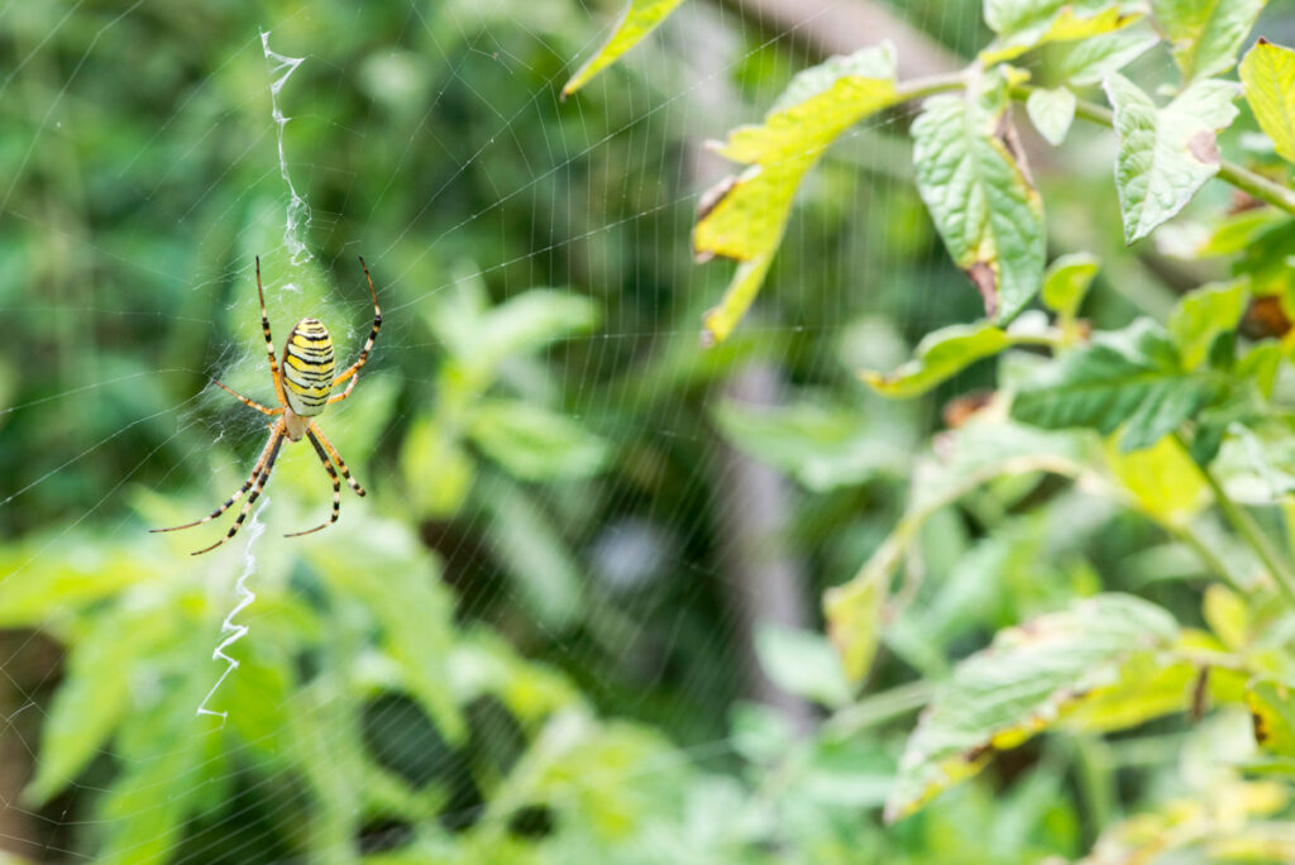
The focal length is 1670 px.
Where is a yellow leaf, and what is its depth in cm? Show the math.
Position in the image: (780, 168)
Opposite edges: (703, 337), (884, 44)
Apparent size = √((884 - 703)² + (337 - 44)²) = 344 px
Physical size ≈ 5.3 cm
Distance from the camera = focal length · physical size / apparent size = 1670 · 5.3 / 344 = 25.7 cm
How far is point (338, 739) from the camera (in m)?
0.383
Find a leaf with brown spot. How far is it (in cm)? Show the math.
Position in the image: (1038, 691)
Opposite edges: (885, 802), (1174, 620)
Apparent size = √((1174 - 885)² + (802 - 620)²) = 342 px
Physical size ≈ 5.8 cm
Distance from the camera = focal length · physical size / apparent size = 1670 · 5.8 / 342 = 28.3 cm
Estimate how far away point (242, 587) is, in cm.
35.6
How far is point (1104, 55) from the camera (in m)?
0.257
